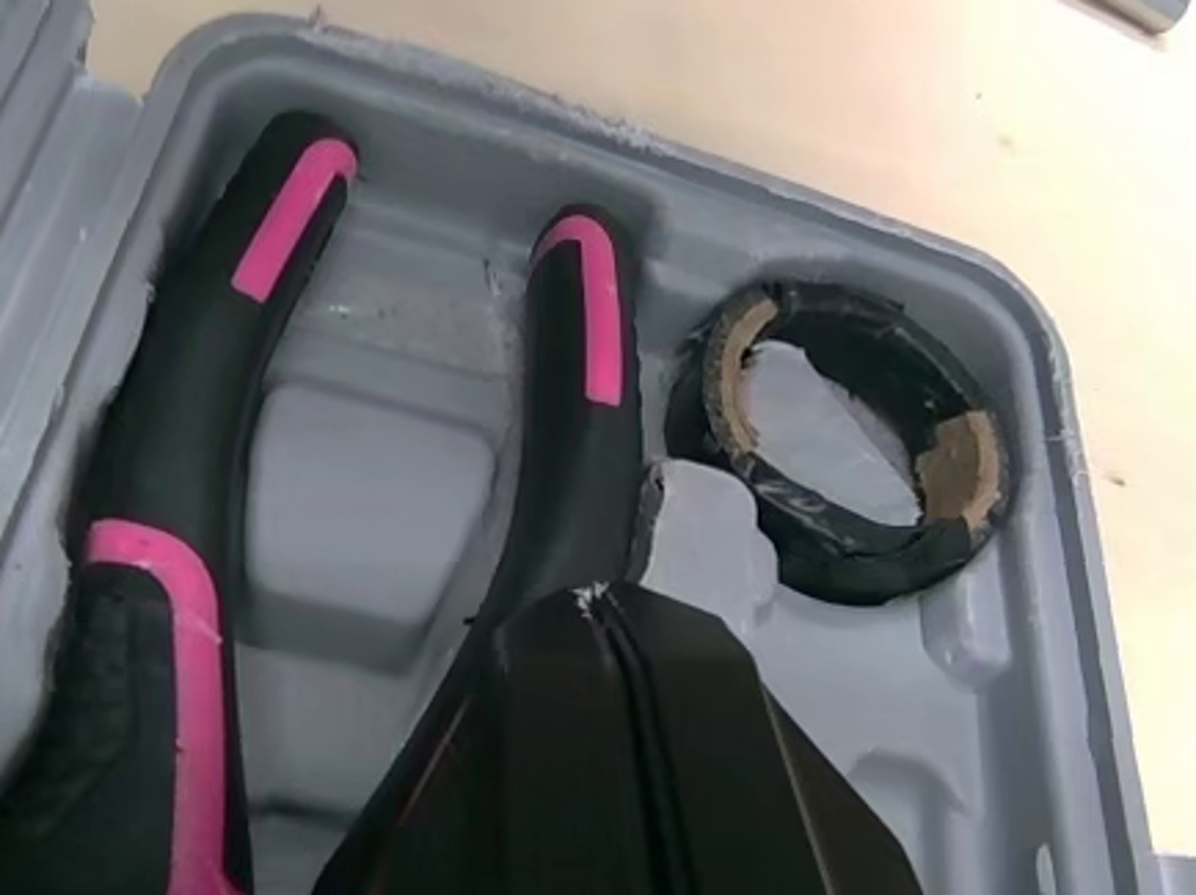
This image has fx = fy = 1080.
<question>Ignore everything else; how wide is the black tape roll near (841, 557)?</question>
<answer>Roughly 43 millimeters</answer>
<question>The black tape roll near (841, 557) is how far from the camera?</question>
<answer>Roughly 127 millimeters</answer>
